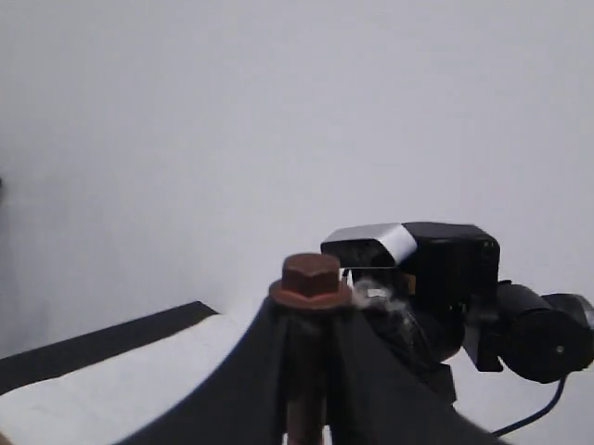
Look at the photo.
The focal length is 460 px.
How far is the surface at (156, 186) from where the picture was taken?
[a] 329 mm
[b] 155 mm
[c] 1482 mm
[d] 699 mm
d
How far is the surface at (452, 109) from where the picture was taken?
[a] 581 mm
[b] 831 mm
a
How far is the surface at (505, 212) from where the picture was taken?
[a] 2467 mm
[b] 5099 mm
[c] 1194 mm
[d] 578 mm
d
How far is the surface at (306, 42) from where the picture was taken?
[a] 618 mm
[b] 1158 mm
a
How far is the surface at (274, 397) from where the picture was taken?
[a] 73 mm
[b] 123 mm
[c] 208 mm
a
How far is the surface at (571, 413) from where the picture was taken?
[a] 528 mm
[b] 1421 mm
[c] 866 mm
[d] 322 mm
a
